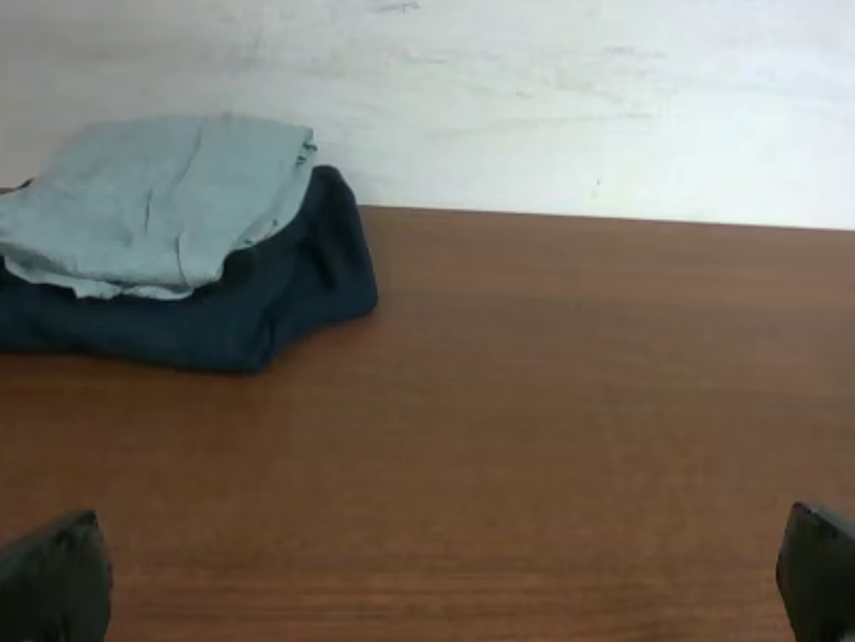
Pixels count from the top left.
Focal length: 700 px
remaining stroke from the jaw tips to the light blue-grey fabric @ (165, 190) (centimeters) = 34.9
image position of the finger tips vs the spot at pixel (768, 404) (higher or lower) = lower
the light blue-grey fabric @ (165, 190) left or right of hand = left
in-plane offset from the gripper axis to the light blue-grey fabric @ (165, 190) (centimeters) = left by 17.9, down by 5.9
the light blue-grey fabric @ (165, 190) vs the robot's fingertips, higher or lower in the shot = higher
